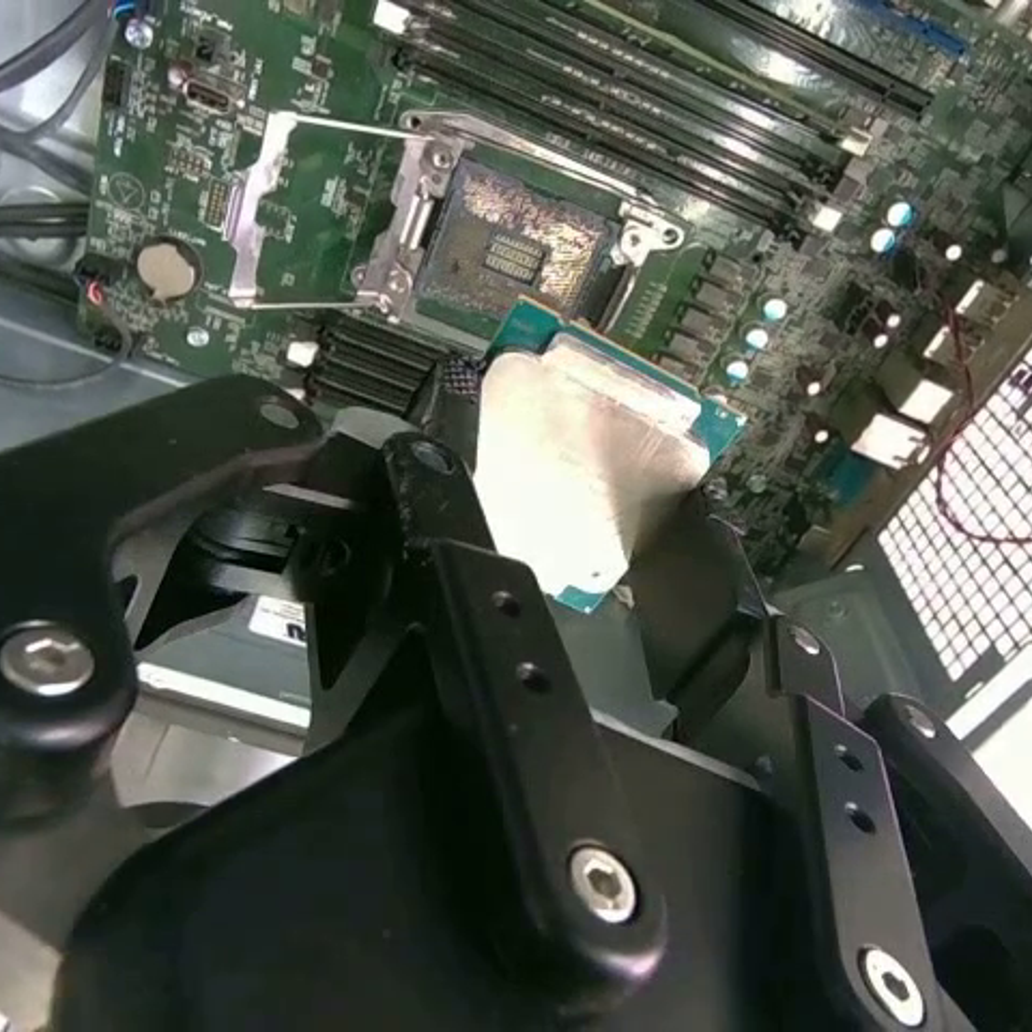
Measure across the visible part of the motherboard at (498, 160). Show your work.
Actual size ≈ 28.2 cm
Edges: (130, 35), (934, 310)
Size in pixels = √((934 − 130)² + (310 − 35)²) = 850 px
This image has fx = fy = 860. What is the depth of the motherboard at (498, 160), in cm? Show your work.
Distance = focal length × actual size ÷ size in pixels = 860 × 28.2 ÷ 850 = 28.5 cm
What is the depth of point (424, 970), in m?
0.059
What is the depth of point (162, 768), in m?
0.390
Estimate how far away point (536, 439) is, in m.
0.144
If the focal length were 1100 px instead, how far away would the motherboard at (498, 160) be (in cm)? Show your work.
Distance = focal length × actual size ÷ size in pixels = 1100 × 28.2 ÷ 850 = 36.5 cm
